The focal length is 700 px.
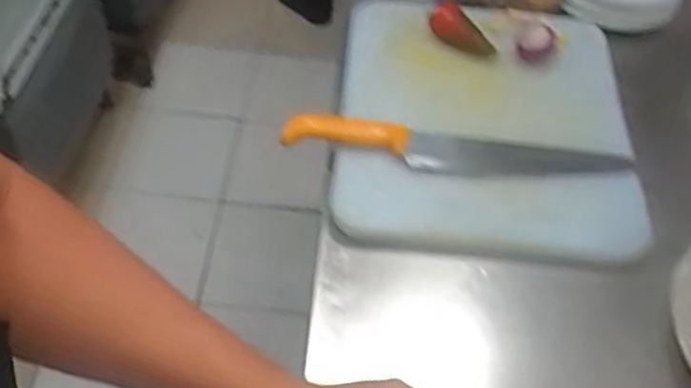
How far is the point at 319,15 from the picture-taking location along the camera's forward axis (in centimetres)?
223.6

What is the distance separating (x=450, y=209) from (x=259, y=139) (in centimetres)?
117.1

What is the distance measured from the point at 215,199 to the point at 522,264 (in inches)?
50.47

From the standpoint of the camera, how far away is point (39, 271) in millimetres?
421

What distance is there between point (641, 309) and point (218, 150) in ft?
4.593

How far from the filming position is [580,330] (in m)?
0.686

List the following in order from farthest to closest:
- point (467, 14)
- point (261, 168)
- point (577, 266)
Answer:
point (261, 168) > point (467, 14) > point (577, 266)

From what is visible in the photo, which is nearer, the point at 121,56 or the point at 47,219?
the point at 47,219

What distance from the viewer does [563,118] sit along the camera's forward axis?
3.230ft

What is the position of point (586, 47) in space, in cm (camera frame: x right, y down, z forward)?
(30.6, -18.7, 88.4)

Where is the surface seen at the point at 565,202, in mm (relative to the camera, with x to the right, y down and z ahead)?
(239, 9, 757)

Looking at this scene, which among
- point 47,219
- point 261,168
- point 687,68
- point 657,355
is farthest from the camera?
point 261,168

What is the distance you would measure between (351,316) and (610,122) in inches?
19.62

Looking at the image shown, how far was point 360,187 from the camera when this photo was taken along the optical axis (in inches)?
31.45

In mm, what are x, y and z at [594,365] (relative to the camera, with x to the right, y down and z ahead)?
(239, 165, 669)

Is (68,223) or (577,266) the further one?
(577,266)

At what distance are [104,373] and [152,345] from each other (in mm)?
44

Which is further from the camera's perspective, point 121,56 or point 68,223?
point 121,56

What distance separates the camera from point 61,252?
1.398 feet

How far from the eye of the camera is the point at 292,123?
782mm

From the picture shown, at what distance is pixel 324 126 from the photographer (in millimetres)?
783

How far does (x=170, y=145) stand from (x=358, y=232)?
132.0 cm

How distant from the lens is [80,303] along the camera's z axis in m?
0.433
